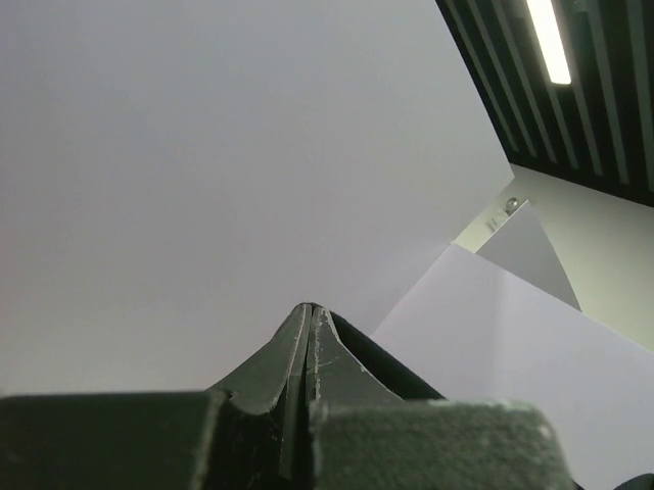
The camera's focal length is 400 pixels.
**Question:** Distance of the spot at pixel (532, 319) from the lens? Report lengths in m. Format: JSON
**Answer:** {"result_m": 0.969}

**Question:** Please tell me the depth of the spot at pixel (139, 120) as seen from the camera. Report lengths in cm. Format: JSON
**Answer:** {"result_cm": 66.4}

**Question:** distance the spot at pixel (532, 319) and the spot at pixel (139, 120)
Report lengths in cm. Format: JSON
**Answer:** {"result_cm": 95.2}

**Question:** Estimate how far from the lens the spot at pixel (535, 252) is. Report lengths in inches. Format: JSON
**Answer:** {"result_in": 53.1}

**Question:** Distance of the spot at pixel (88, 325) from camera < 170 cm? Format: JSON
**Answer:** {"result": true}

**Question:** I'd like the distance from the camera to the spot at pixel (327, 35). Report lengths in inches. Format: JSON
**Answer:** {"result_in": 29.6}

